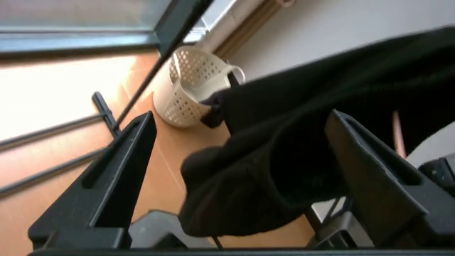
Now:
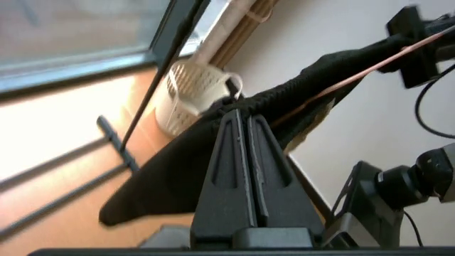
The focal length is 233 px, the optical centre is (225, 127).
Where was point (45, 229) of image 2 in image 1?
[26, 201]
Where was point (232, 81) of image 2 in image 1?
[234, 74]
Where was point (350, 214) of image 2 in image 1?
[350, 213]
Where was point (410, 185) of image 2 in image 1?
hidden
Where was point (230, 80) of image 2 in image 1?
[232, 72]
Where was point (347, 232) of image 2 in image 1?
[346, 230]
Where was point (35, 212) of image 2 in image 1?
[17, 183]
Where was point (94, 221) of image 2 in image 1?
hidden
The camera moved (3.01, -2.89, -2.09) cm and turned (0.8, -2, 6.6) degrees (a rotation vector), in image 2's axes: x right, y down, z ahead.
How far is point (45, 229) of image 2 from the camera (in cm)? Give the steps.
Same point in image 1: (26, 201)
Lens distortion: small
Without the rotation = (26, 201) rotated by (-0.8, 2, -6.6) degrees = (48, 224)
Parallax in y = 224 - 229 = -5 px, too small to triangulate
Depth ~ 92.5 cm
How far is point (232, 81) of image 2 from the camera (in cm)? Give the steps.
Same point in image 1: (234, 74)
Lens distortion: small
Without the rotation = (234, 74) rotated by (-0.8, 2, -6.6) degrees = (236, 76)
Parallax in y = 76 - 81 = -5 px, too small to triangulate
Depth ~ 152.7 cm
